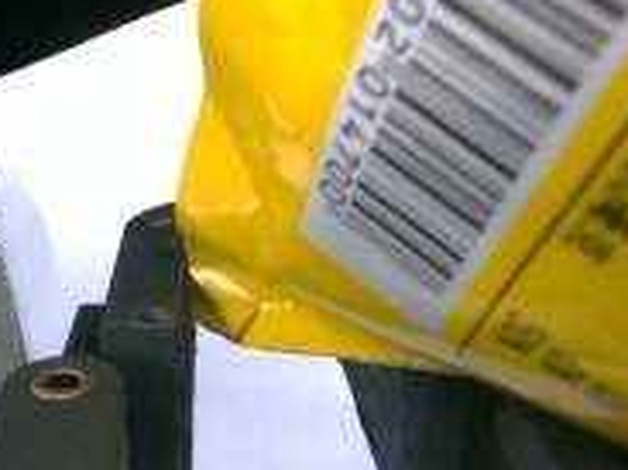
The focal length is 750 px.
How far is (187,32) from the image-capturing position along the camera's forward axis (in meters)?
0.365

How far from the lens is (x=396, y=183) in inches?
2.51

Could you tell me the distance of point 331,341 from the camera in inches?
3.25

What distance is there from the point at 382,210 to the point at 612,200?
0.71 inches

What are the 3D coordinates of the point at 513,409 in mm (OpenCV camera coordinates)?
(19, 17, 76)

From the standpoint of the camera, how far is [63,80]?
0.351 m

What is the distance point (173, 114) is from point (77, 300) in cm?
10.1

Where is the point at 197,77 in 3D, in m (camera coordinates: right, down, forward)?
(-0.055, -0.073, 0.342)

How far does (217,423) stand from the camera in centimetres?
23.5

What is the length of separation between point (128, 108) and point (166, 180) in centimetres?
5.3

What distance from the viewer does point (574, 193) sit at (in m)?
0.056

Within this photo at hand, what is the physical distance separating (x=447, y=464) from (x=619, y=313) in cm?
3.9

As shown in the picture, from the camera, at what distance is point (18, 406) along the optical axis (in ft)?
0.217

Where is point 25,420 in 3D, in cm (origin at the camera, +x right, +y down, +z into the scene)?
(-2.6, 1.7, 6.5)

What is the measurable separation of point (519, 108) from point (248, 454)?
0.191 meters

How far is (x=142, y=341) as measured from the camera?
0.080m

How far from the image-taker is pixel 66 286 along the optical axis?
0.893ft
